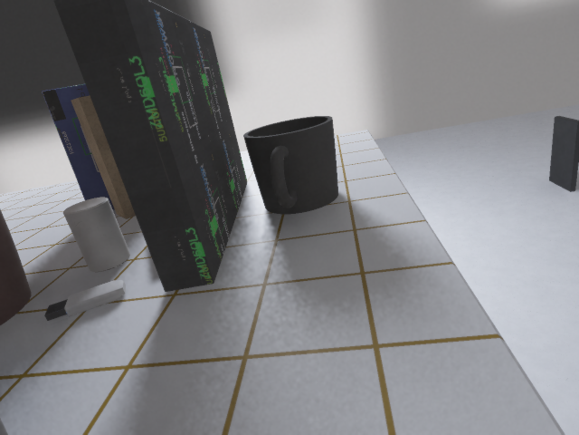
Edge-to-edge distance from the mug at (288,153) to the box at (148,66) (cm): 2cm
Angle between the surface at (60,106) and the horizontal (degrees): 80°
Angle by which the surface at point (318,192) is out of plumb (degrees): 4°
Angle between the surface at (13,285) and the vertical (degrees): 7°
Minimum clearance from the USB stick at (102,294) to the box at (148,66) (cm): 3cm
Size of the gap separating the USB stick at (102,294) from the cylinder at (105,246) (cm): 4cm
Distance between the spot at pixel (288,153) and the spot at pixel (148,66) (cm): 13cm
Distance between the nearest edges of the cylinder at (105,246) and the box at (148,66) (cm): 5cm
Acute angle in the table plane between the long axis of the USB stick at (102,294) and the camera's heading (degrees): 73°
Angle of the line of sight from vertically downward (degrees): 68°
